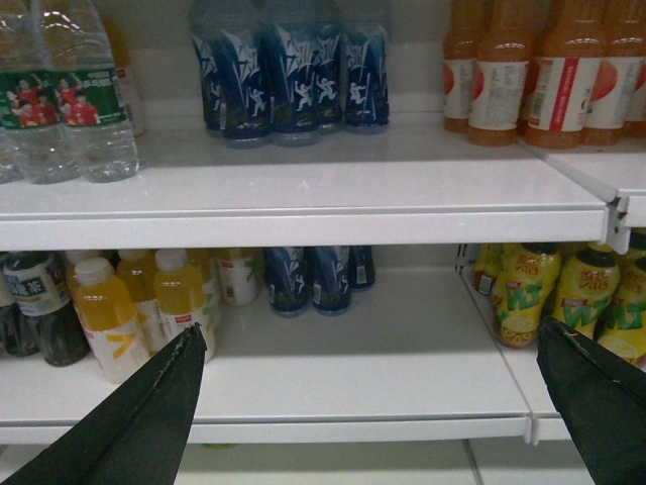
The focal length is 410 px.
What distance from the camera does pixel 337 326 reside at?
0.688 m

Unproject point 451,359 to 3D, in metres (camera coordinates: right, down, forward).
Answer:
(0.182, 0.163, 0.619)

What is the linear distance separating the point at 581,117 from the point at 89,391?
0.749 meters

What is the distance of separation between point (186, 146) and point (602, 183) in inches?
20.43

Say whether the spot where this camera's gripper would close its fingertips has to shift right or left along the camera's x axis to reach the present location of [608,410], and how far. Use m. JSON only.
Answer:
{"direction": "right", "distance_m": 0.046}

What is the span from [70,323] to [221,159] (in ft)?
1.119

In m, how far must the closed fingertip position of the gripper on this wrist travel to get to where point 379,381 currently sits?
0.516

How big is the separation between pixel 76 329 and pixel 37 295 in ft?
0.268

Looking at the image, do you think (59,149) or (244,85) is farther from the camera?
(244,85)

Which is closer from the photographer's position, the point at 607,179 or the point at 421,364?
the point at 607,179

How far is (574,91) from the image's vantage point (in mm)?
476

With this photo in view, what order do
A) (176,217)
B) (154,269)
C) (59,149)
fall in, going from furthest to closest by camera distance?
(154,269), (59,149), (176,217)

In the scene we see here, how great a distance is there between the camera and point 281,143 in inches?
22.37

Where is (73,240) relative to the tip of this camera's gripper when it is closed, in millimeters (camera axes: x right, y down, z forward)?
(-252, -33, 283)

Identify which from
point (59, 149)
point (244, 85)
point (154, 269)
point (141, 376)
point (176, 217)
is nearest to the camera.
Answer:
point (141, 376)

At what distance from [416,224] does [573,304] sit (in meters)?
0.322

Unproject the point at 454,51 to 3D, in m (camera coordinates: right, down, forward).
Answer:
(0.168, -0.276, 0.554)

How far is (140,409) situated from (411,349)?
23.78 inches

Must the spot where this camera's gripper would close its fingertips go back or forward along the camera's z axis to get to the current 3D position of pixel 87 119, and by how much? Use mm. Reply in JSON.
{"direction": "forward", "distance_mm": 318}

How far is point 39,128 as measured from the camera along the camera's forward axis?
0.430 m

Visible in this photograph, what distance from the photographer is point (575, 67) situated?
46.4 centimetres

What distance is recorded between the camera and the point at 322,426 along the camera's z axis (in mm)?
533

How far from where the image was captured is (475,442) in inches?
30.52

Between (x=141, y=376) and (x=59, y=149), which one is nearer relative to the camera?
(x=141, y=376)

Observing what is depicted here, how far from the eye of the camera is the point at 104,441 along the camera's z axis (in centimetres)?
6.4

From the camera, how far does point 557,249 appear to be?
1.839ft

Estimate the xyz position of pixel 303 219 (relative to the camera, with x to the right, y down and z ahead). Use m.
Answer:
(-0.026, -0.030, 0.378)
